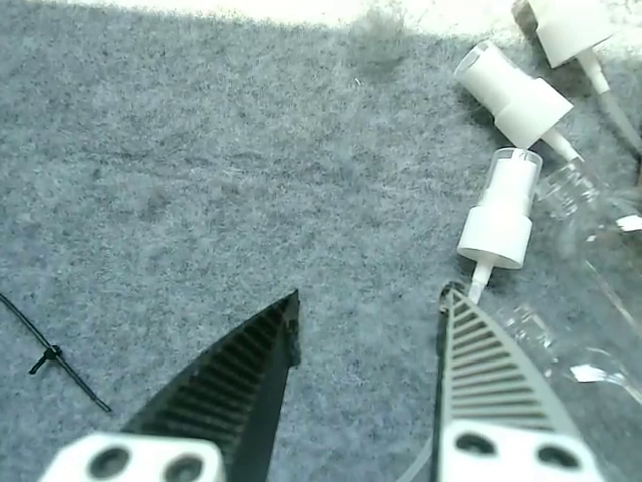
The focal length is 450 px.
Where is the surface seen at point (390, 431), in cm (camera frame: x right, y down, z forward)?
(2.7, 7.2, 17.1)

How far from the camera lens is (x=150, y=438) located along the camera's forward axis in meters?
0.077

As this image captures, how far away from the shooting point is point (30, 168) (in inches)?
8.01

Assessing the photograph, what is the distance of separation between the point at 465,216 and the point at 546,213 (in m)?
0.030

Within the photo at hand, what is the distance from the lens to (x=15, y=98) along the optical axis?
8.22 inches

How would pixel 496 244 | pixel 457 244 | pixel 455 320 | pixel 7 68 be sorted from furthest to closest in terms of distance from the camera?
1. pixel 7 68
2. pixel 457 244
3. pixel 496 244
4. pixel 455 320

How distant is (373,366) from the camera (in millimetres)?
175

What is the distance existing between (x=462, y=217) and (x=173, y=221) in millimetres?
119

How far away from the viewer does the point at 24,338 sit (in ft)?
0.634

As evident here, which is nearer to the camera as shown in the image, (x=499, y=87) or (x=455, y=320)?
(x=455, y=320)

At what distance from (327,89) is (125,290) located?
0.120 m

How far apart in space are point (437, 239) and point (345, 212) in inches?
1.50

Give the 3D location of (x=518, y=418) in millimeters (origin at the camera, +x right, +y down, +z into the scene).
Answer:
(37, 33, 85)

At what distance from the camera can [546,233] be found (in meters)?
0.173

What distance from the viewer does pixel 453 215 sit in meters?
0.178

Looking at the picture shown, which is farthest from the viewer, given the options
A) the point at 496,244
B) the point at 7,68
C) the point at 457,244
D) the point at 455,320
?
the point at 7,68

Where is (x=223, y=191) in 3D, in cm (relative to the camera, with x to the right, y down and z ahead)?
(-4.1, -2.1, 19.1)

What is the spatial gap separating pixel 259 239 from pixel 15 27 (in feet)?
0.521

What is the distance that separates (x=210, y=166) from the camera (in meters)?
0.193

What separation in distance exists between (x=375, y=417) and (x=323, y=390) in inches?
0.87

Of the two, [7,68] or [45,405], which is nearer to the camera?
[45,405]

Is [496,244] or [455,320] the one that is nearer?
[455,320]

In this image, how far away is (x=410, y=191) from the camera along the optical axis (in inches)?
7.16
